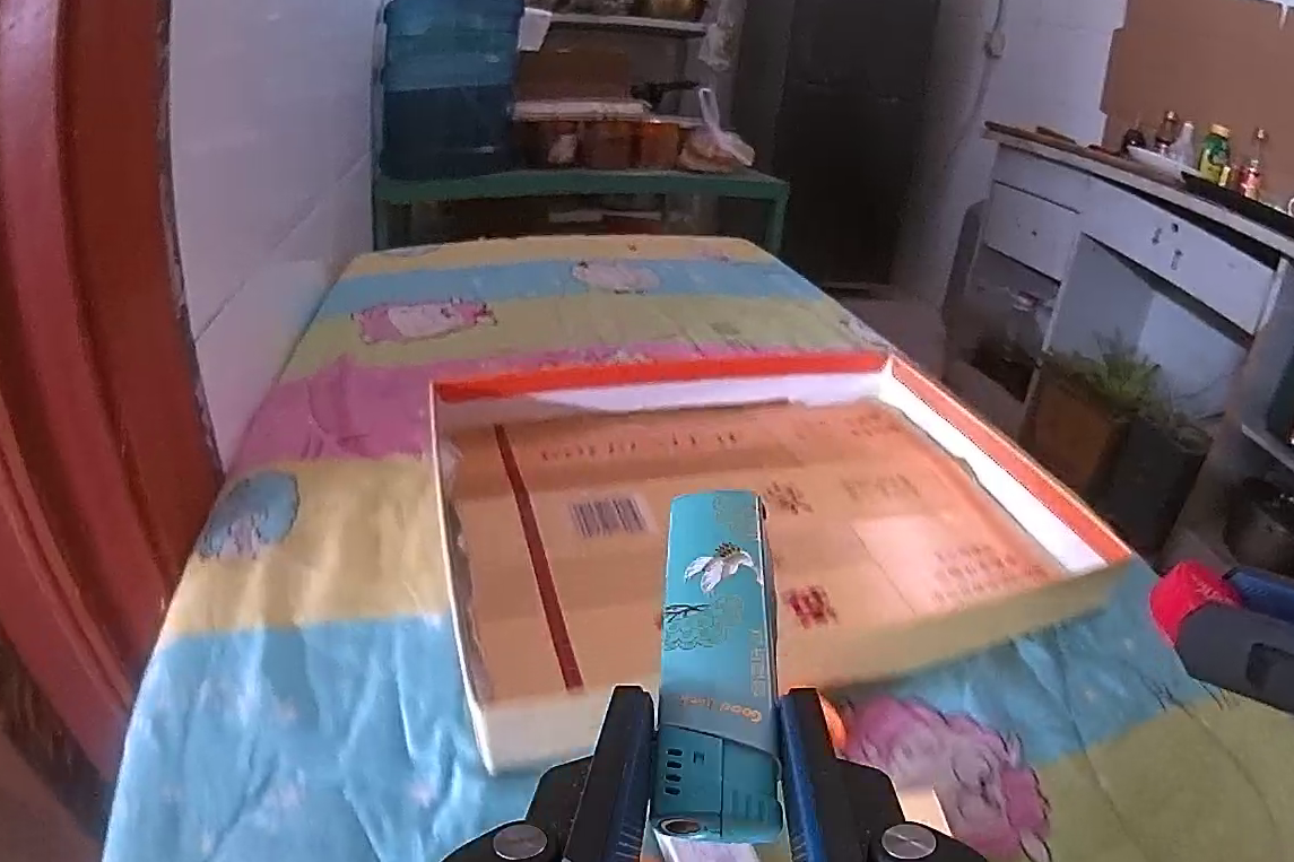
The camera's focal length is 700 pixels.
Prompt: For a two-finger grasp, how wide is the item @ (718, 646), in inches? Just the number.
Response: 0.8

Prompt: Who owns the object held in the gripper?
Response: I can't tell from the photo.

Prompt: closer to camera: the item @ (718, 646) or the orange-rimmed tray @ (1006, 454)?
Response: item @ (718, 646)

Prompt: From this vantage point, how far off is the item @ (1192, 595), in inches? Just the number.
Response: 5.6

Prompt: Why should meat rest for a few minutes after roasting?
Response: Resting helps the meat keep its juices when it is cut.

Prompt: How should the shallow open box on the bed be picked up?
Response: Lift it evenly by two opposite sides so the cardboard doesn't bend.

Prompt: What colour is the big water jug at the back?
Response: The water jug is blue.

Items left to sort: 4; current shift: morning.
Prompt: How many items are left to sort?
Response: 4 items.

